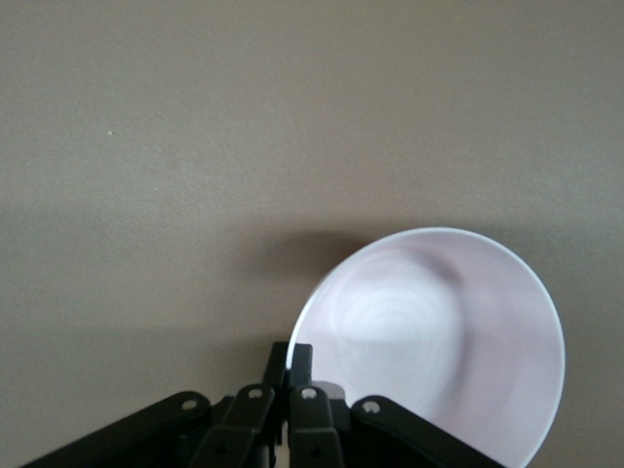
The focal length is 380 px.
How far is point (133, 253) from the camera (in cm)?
19.6
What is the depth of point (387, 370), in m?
0.192
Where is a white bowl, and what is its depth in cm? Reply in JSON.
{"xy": [434, 321], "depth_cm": 19.0}
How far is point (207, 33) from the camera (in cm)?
19.1
